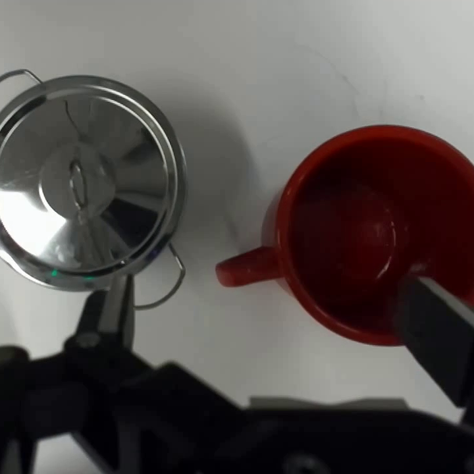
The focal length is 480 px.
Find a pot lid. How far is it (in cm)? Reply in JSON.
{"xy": [80, 166], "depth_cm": 22.0}
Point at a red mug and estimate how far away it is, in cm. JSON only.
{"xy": [381, 216], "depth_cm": 27.2}
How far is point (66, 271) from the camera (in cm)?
22.1
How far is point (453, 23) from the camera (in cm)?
27.8
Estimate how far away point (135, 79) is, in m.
0.286
